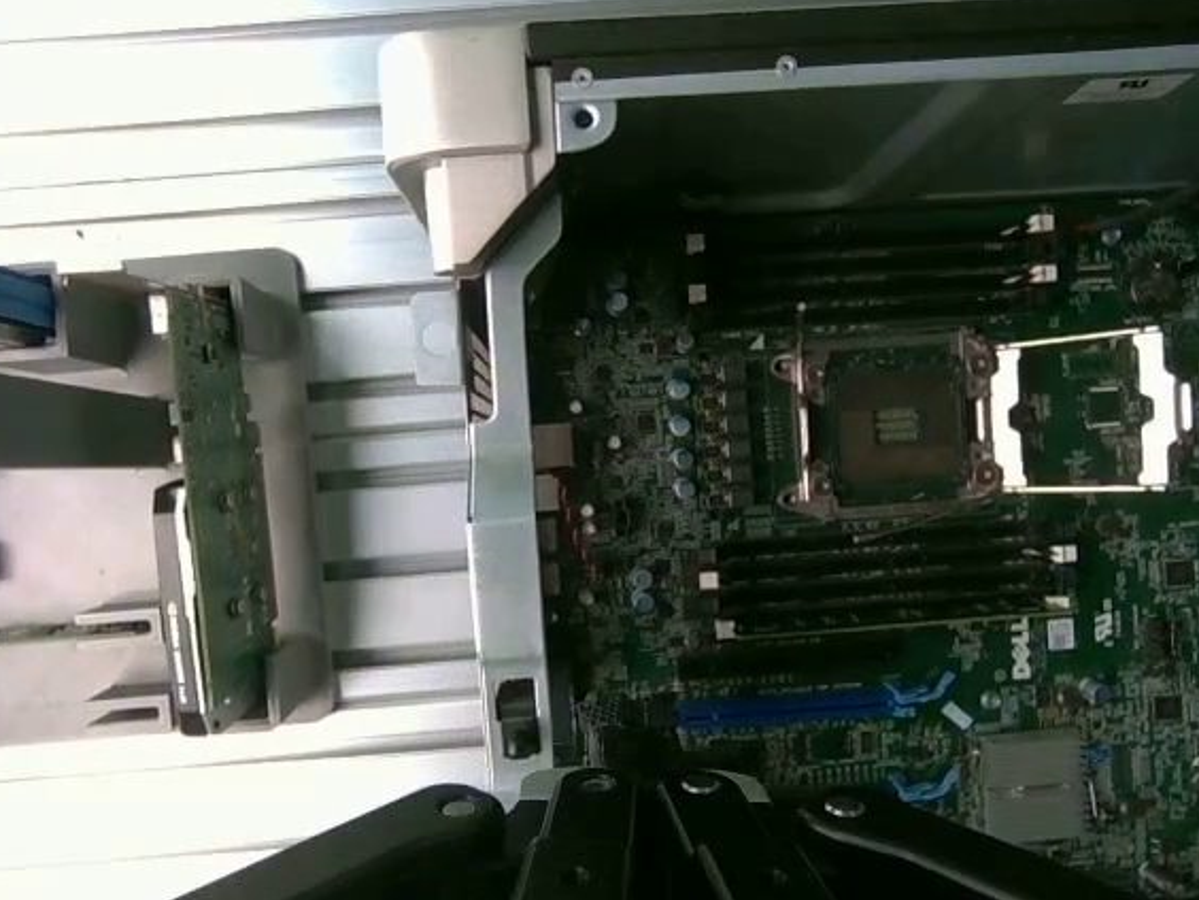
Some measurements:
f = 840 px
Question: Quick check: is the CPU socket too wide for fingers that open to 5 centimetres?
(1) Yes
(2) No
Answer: 1

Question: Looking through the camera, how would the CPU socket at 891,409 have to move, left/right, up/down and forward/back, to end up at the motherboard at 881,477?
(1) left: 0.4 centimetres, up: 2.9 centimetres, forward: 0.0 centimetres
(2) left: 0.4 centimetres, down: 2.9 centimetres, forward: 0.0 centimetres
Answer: 2

